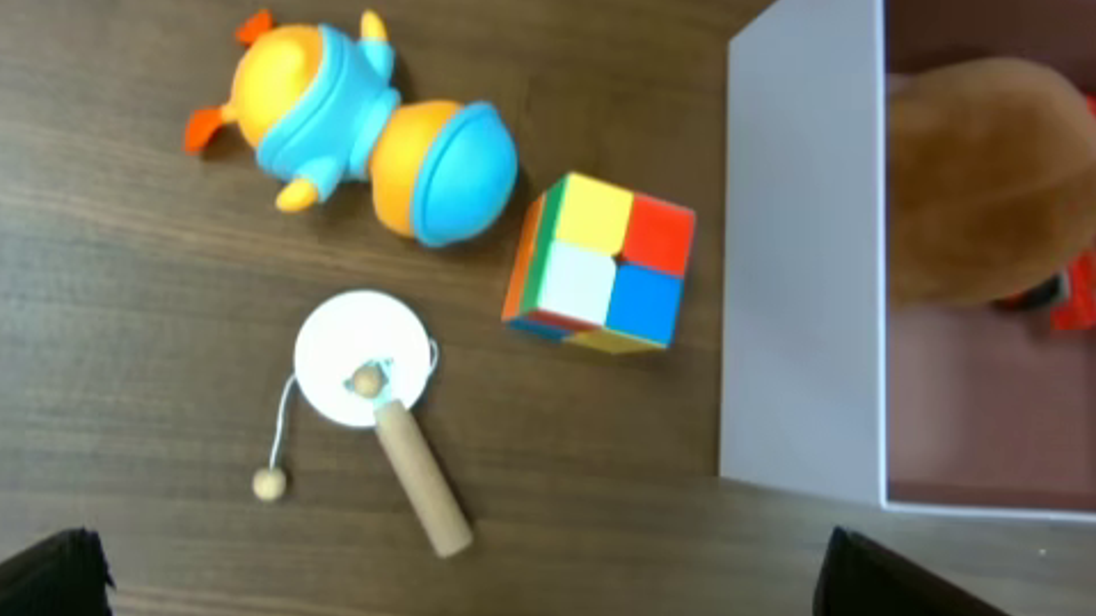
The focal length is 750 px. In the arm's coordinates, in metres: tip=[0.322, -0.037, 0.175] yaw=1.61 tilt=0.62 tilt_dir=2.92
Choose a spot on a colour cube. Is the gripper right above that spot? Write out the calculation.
Colour cube: at (593, 294)
Where the gripper would land: (371, 462)
Error right in the picture ≈ 0.070 m
Error up in the picture ≈ 0.059 m
Picture right, in the arm's axes = (cos(yaw), sin(yaw)) = (cos(1.61), sin(1.61)) = (-0.039, 0.999)
Picture up, in the arm's axes = (-sin(yaw), cos(yaw)) = (-0.999, -0.039)
Move = error right × picture right + error up × picture up = 0.070 × (-0.039, 0.999) + 0.059 × (-0.999, -0.039) = (-0.062, 0.068) m
New position = tip + move = (0.322, -0.037) + (-0.062, 0.068) = (0.260, 0.031) m
Distance to move = √((-0.062)² + 0.068²) = 0.092 m
Lined up (within 0.02 m)? 0.092 ≥ 0.02, so no
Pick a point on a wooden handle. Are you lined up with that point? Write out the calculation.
Wooden handle: at (401, 438)
Where the gripper would land: (371, 462)
Error right in the picture ≈ 0.009 m
Error up in the picture ≈ 0.010 m
Picture right, in the arm's axes = (cos(yaw), sin(yaw)) = (cos(1.61), sin(1.61)) = (-0.039, 0.999)
Picture up, in the arm's axes = (-sin(yaw), cos(yaw)) = (-0.999, -0.039)
Move = error right × picture right + error up × picture up = 0.009 × (-0.039, 0.999) + 0.010 × (-0.999, -0.039) = (-0.010, 0.009) m
New position = tip + move = (0.322, -0.037) + (-0.010, 0.009) = (0.312, -0.028) m
Distance to move = √((-0.010)² + 0.009²) = 0.013 m
Lined up (within 0.02 m)? 0.013 < 0.02, so yes
